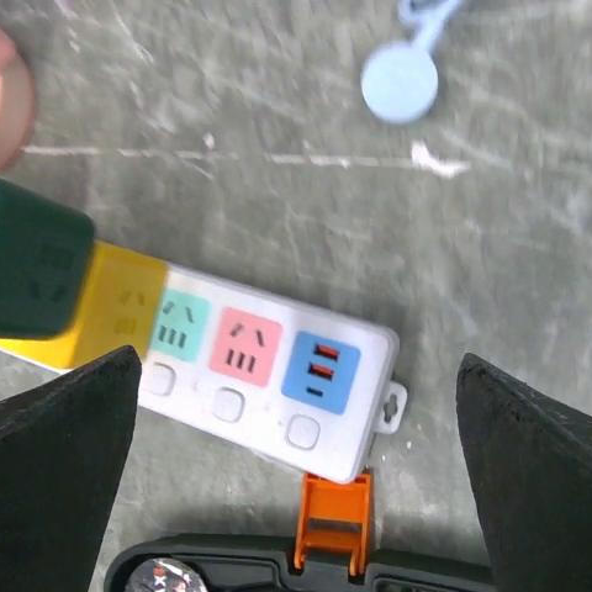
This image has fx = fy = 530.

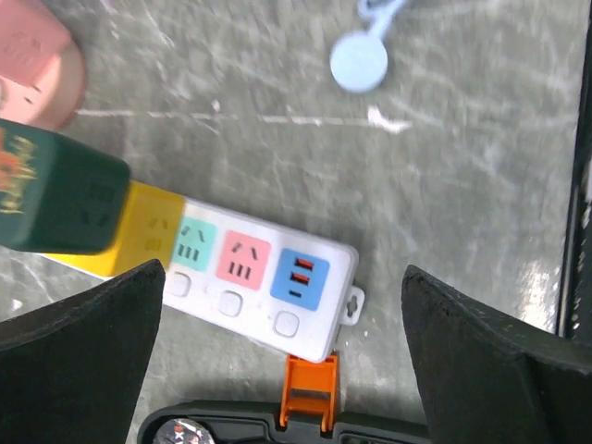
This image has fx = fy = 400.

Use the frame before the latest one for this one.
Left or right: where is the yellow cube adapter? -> Left.
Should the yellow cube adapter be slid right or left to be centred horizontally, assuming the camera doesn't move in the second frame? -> Right.
